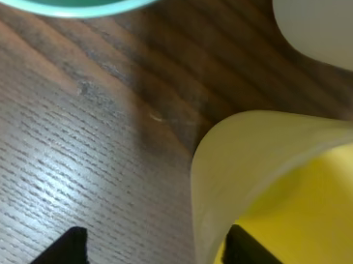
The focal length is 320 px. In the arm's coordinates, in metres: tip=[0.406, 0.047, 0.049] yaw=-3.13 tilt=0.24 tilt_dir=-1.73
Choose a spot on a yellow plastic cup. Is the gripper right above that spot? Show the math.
Yellow plastic cup: at (320, 218)
Going straight down, the gripper lands at: (142, 173)
Offset right in the image ≈ 0.075 m
Offset up in the image ≈ -0.010 m
Image right, in the arm's axes = (cos(yaw), sin(yaw)) = (cos(-3.13), sin(-3.13)) = (-1.000, -0.012)
Image up, in the arm's axes = (-sin(yaw), cos(yaw)) = (0.012, -1.000)
Move = offset right * image right + offset up * image up = 0.075 * (-1.000, -0.012) + (-0.010) * (0.012, -1.000) = (-0.075, 0.009) m
Target = tip + move = (0.406, 0.047) + (-0.075, 0.009) = (0.331, 0.056) m
Distance to move = sqrt((-0.075)^2 + 0.009^2) = 0.076 m
Lined up (within 0.02 m)? 0.076 >= 0.02, so no
